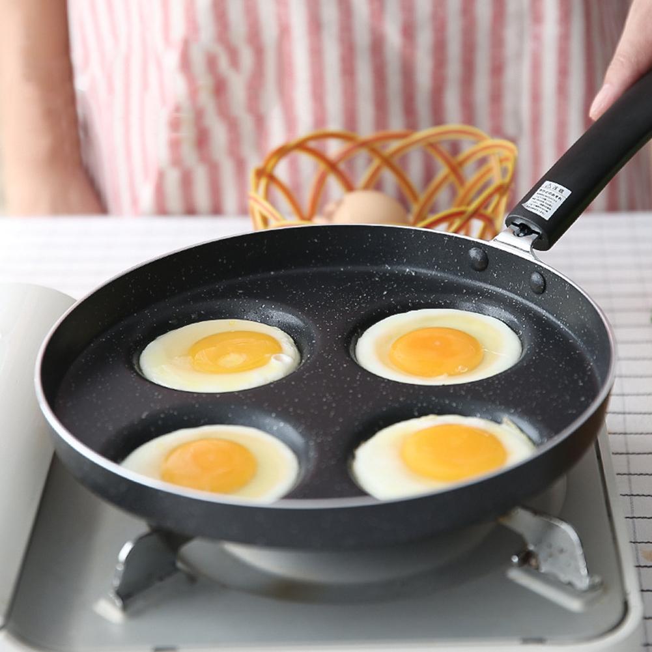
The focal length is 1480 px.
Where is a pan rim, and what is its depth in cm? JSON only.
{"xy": [319, 502], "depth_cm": 54.7}
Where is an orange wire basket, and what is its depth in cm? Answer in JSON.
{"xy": [384, 165], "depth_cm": 103.0}
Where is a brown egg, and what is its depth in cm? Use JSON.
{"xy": [364, 210], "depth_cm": 96.8}
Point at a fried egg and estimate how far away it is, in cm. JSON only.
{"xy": [436, 454], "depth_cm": 63.6}
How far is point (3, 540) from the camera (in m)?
0.626
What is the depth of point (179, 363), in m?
0.719
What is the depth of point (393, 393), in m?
0.669
